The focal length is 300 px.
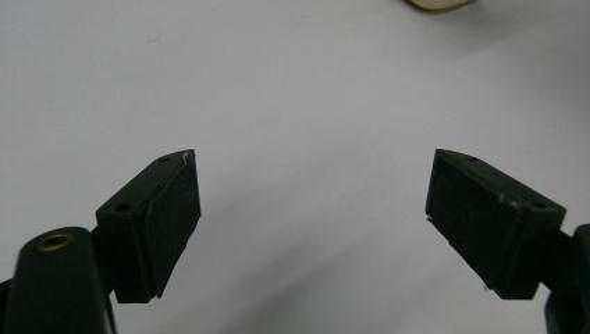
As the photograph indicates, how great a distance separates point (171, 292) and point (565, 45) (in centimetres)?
35.3

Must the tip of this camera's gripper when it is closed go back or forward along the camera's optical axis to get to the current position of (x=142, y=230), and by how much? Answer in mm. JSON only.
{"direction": "back", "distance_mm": 40}

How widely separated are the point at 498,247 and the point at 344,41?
19.9 centimetres

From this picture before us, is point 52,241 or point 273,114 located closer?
point 52,241

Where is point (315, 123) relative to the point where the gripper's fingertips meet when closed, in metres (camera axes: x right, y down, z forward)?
(0.008, -0.022, 0.078)

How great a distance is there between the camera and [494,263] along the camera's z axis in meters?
0.076

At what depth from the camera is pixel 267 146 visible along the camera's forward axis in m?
0.173

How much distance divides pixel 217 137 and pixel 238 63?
0.066 m

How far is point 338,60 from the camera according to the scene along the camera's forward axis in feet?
0.723

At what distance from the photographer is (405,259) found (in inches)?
5.69

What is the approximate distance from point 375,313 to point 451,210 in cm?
6.5

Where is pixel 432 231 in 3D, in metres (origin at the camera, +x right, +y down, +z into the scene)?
(0.070, 0.033, 0.154)

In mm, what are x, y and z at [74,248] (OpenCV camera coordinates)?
(-45, 17, 62)

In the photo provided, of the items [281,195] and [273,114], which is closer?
[281,195]

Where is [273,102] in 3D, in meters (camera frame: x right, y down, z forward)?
(-0.014, -0.041, 0.193)

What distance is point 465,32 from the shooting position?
257 mm

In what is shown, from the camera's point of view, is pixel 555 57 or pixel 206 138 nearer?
pixel 206 138

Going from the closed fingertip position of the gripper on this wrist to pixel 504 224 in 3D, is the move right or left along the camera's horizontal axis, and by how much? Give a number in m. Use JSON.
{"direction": "right", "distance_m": 0.046}

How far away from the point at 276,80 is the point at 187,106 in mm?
61

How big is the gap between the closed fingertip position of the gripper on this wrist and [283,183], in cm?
5.6

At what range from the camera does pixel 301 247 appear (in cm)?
14.3

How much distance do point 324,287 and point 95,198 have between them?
0.118 m

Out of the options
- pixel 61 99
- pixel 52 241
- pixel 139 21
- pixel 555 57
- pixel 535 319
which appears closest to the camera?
pixel 52 241

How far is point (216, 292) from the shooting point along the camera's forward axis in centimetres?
12.9

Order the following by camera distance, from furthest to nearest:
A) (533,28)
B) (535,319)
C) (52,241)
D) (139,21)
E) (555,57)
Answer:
(533,28)
(555,57)
(139,21)
(535,319)
(52,241)

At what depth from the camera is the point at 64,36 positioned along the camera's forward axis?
209mm

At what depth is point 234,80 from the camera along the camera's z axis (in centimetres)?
20.0
